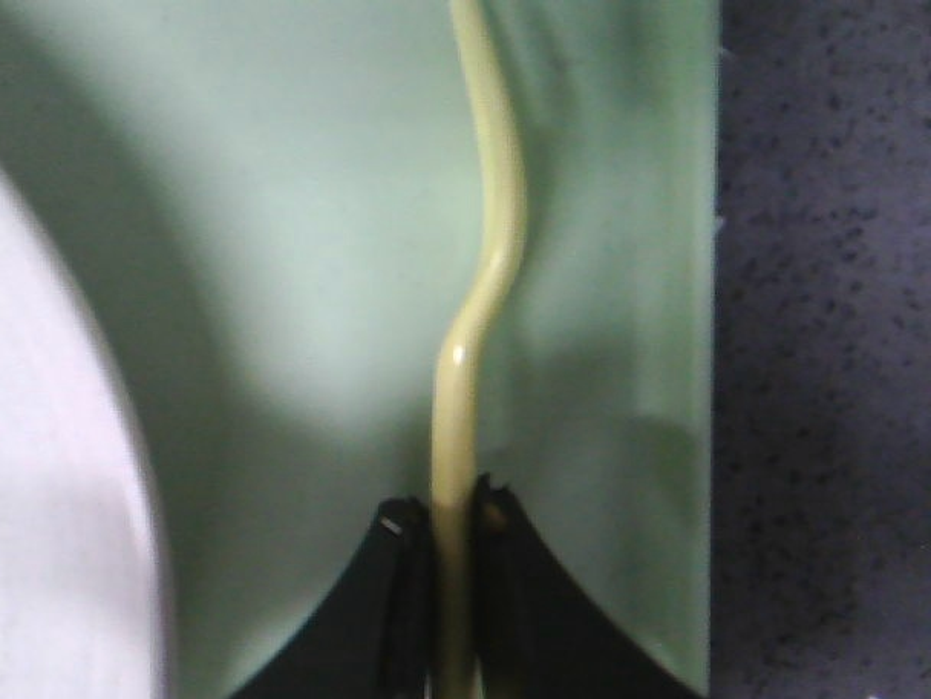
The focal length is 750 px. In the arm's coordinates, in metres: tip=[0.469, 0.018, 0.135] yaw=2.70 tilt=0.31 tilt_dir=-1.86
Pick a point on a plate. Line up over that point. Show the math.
Plate: at (58, 612)
Spot straight below the gripper: (455, 557)
Error right in the picture ≈ -0.064 m
Error up in the picture ≈ -0.008 m
Picture right, in the arm's axes = (cos(yaw), sin(yaw)) = (cos(2.70), sin(2.70)) = (-0.904, 0.427)
Picture up, in the arm's axes = (-sin(yaw), cos(yaw)) = (-0.427, -0.904)
Move = error right × picture right + error up × picture up = -0.064 × (-0.904, 0.427) + (-0.008) × (-0.427, -0.904) = (0.061, -0.020) m
Target = tip + move = (0.469, 0.018) + (0.061, -0.020) = (0.530, -0.002) m
Length of the move = √(0.061² + (-0.020)²) = 0.064 m
Lined up already (within 0.02 m)? 0.064 ≥ 0.02, so no
